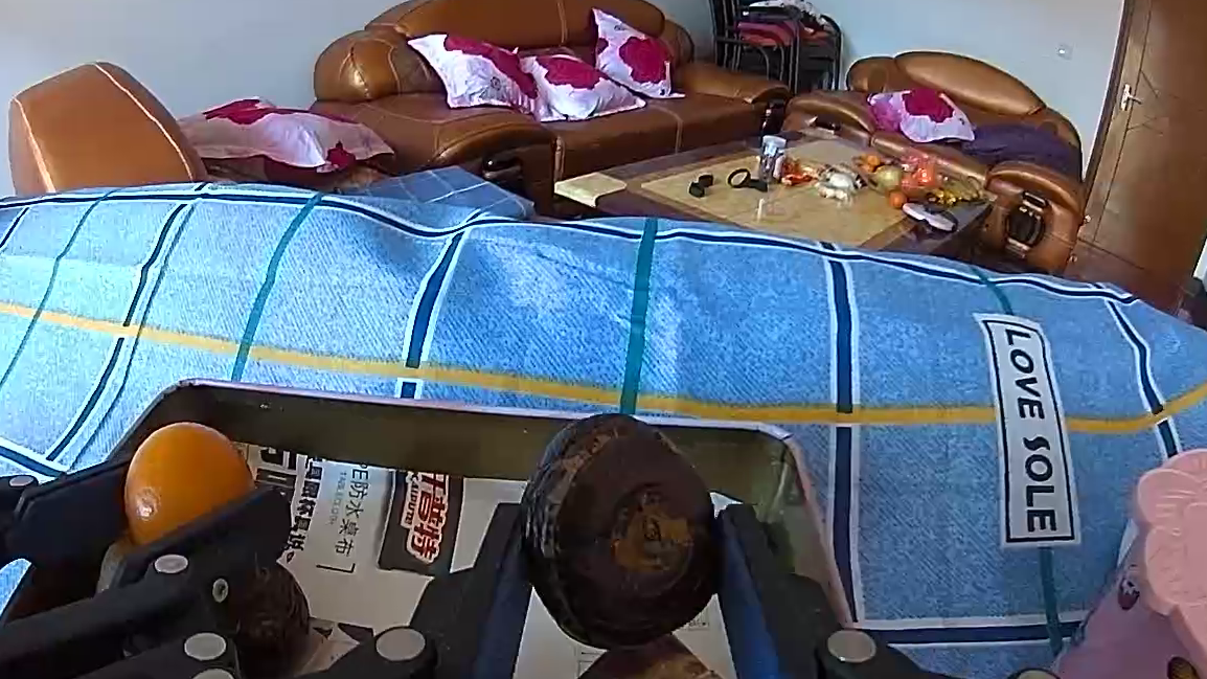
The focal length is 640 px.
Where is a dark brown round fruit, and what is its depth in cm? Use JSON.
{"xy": [620, 544], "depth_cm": 10.7}
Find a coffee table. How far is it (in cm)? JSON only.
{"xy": [777, 189], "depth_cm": 153.3}
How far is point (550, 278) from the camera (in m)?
0.24
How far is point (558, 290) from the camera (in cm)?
23.9
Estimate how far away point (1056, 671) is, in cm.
14.0
